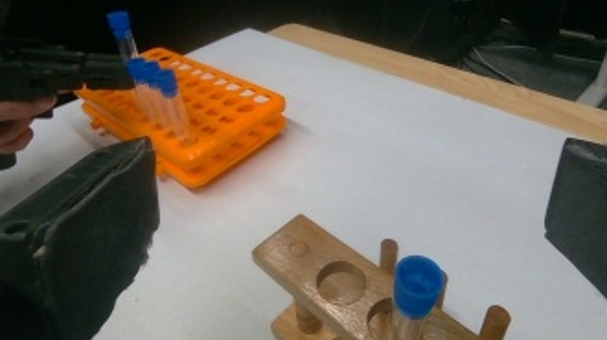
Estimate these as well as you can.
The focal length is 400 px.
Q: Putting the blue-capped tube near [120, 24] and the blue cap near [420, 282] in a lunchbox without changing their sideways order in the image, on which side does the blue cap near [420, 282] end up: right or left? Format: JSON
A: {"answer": "right"}
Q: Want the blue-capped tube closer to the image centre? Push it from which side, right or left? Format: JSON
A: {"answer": "left"}
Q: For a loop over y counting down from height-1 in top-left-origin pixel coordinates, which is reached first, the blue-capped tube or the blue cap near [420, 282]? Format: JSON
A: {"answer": "the blue cap"}
